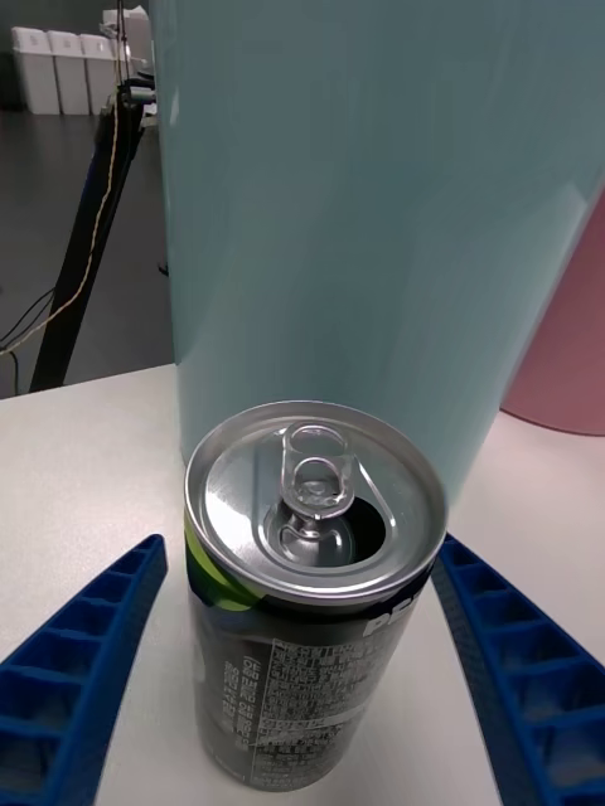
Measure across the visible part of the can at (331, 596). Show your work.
True span ~ 4.4 cm
Opposite edges: (190, 596), (417, 596)
Span in pixels = 417 - 190 = 227 px
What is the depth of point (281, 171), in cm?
11.9
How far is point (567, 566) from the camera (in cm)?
21.7
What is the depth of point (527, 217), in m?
0.13
